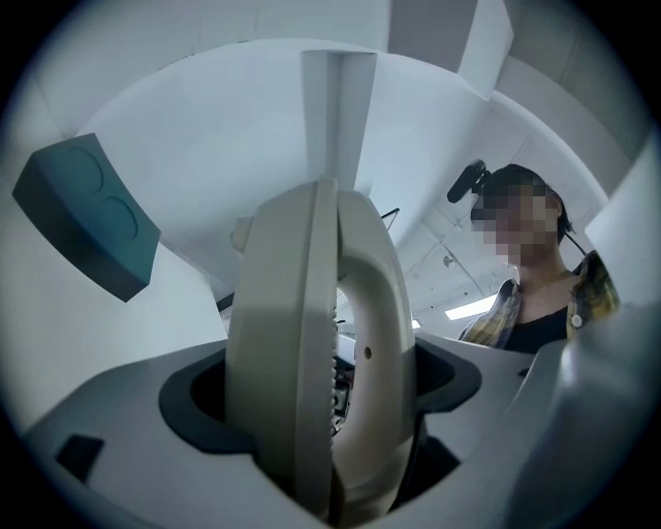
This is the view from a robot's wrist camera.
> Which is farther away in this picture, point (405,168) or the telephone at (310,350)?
Point (405,168).
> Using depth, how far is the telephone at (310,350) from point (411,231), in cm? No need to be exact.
260 centimetres.
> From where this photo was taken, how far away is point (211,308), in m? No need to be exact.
0.42 metres.
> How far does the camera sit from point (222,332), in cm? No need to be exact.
41 centimetres.
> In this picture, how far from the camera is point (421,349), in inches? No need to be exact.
3 inches.
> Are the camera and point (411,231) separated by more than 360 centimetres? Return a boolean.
False
